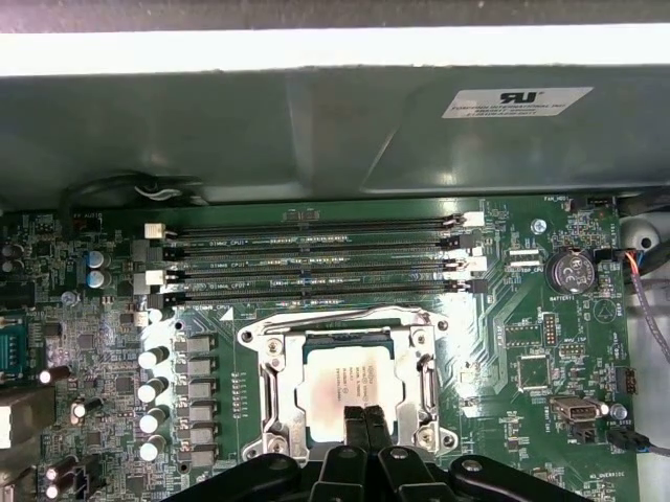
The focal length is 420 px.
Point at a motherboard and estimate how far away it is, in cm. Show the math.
Position in the image: (182, 332)
Opposite edges: (319, 203), (319, 448)
Size in the image = 448 − 203 = 245 px
Actual size ≈ 11.4 cm
Depth = focal length × actual size ÷ size in the image = 420 × 11.4 ÷ 245 = 19.5 cm
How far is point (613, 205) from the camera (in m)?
0.21
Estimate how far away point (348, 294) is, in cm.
19.9
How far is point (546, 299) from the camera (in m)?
0.21
